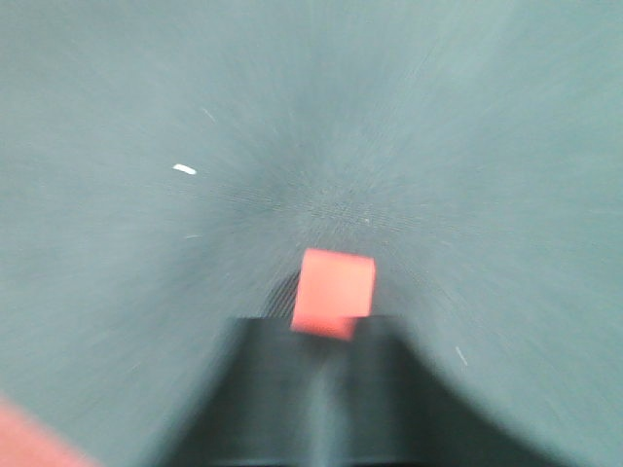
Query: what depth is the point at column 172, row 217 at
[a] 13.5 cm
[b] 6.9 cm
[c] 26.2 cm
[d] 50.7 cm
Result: c
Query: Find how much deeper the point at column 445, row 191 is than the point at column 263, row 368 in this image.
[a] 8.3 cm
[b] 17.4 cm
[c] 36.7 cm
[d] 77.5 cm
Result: b
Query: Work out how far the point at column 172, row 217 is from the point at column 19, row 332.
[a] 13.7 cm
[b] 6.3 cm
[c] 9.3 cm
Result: c
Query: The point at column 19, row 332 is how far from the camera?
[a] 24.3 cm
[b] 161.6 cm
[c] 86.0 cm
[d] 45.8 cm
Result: a
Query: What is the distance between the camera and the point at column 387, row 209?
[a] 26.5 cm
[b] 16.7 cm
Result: a
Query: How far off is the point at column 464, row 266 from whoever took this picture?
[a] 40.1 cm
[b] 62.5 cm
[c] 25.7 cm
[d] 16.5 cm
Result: c
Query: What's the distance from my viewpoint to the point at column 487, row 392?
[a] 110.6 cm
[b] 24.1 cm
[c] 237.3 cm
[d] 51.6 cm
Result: b
